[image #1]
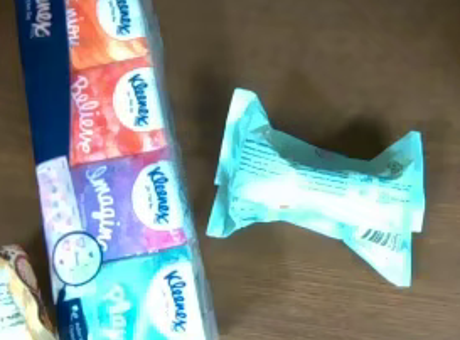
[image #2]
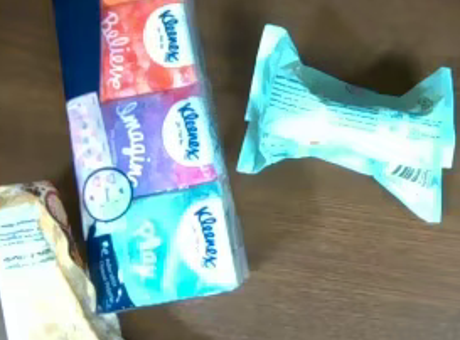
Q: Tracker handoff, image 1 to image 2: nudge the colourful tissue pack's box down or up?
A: up
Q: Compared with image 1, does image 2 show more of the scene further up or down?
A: down
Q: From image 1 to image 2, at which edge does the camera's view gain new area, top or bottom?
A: bottom
